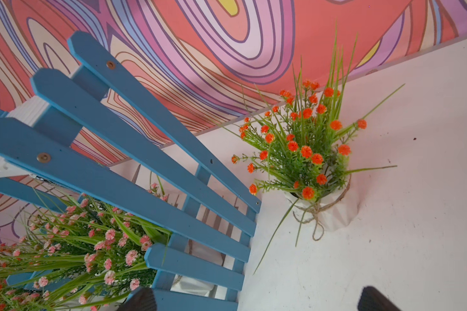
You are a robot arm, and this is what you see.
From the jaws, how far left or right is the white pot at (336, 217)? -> 9.4 centimetres right
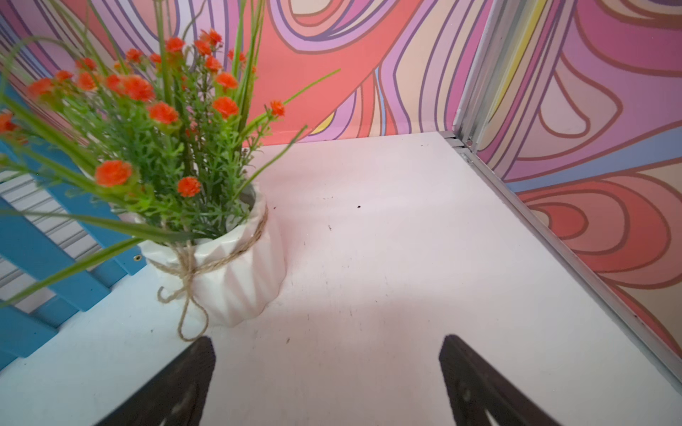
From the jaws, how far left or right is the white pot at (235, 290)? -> 6.6 centimetres left
